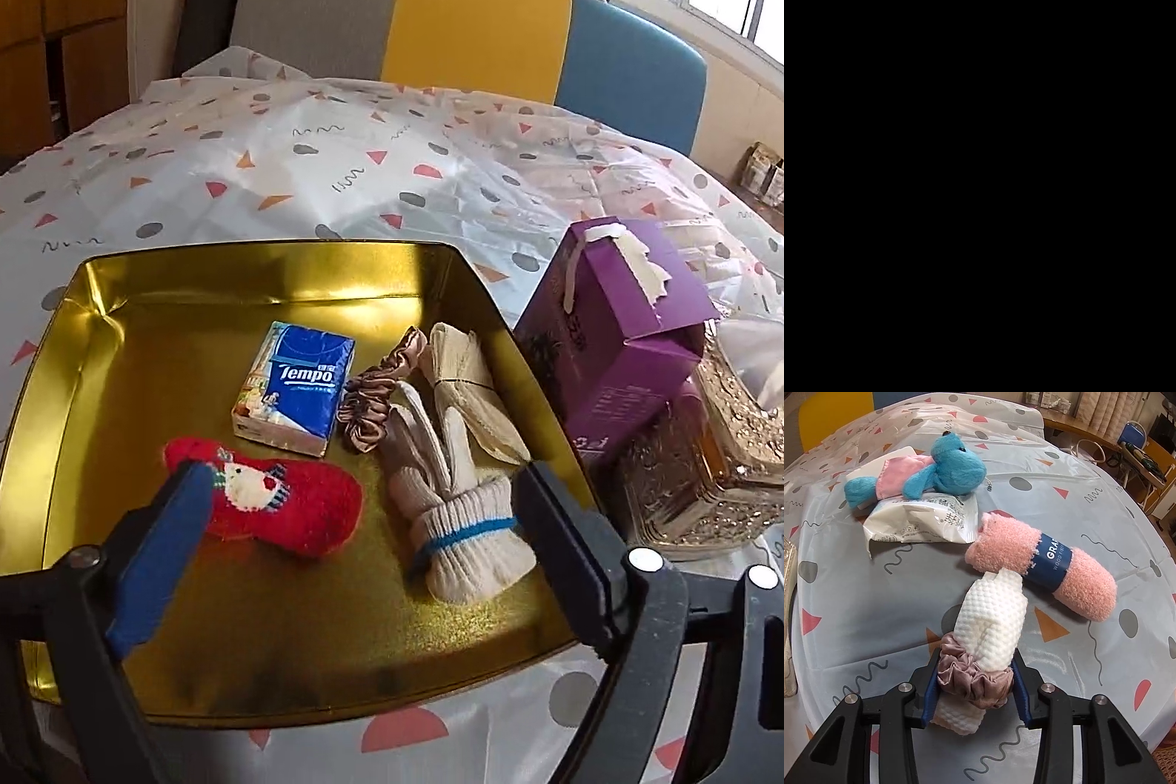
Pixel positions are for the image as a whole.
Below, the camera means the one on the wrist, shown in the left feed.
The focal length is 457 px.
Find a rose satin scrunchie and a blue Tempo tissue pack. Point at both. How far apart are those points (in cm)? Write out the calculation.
Rose satin scrunchie: pixel (374, 399), depth ≈ 24.3 cm
Blue Tempo tissue pack: pixel (300, 388), depth ≈ 24.5 cm
Gap in the image plane ≈ 4.0 cm
Depth gap = 24.5 - 24.3 = 0.2 cm
Total distance = √(gap in the image plane² + depth gap²) = √(4.0² + 0.2²) = 4.0 cm
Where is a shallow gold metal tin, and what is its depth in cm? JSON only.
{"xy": [100, 354], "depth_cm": 28.4}
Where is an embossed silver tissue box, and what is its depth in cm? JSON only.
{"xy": [730, 458], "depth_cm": 16.6}
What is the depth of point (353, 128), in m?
0.565
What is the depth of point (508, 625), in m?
0.188
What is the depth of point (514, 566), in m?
0.182
